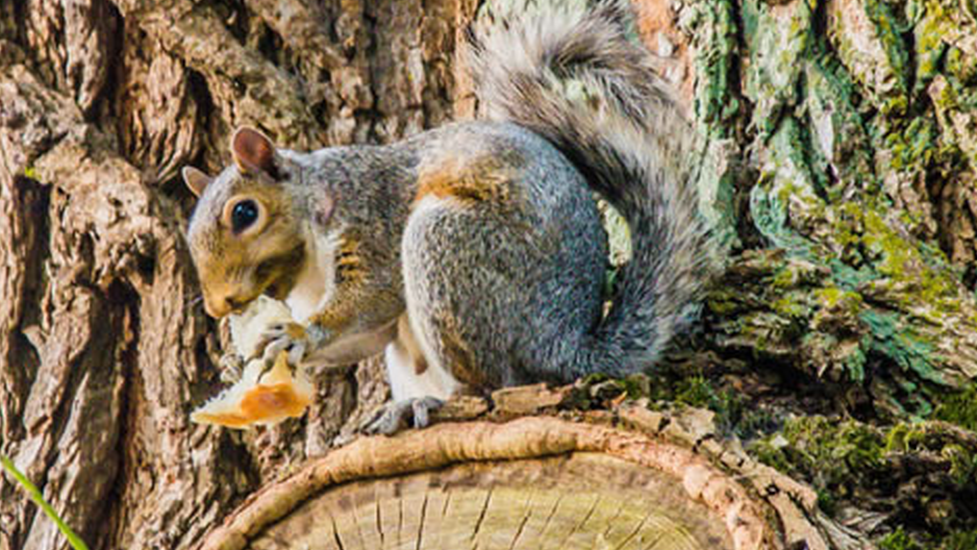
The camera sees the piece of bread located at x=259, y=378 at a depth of 88 cm.
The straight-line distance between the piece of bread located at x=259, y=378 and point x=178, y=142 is 14 cm.
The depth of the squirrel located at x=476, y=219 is 91 cm.
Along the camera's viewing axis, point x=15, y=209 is 94 cm out.
